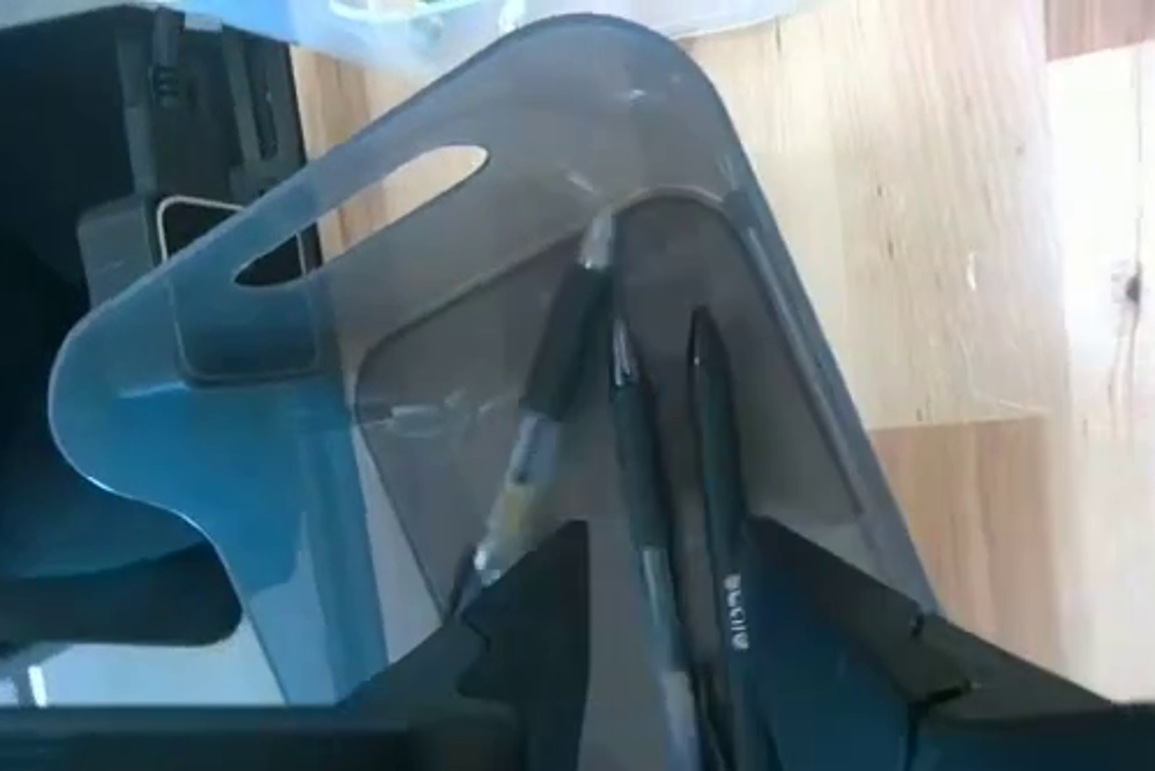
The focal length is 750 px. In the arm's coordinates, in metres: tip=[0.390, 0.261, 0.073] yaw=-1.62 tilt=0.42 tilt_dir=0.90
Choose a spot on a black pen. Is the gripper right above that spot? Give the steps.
Black pen: at (709, 362)
Spot straight below the gripper: (752, 454)
Gap right in the picture ≈ -0.010 m
Gap up in the picture ≈ 0.023 m
Picture right, in the arm's axes = (cos(yaw), sin(yaw)) = (cos(-1.62), sin(-1.62)) = (-0.049, -0.999)
Picture up, in the arm's axes = (-sin(yaw), cos(yaw)) = (0.999, -0.049)
Move = gap right * picture right + gap up * picture up = -0.010 * (-0.049, -0.999) + 0.023 * (0.999, -0.049) = (0.023, 0.009) m
Goal = tip + move = (0.390, 0.261) + (0.023, 0.009) = (0.413, 0.270) m
Length of the move = sqrt(0.023^2 + 0.009^2) = 0.025 m
Lined up (within 0.02 m)? 0.025 >= 0.02, so no
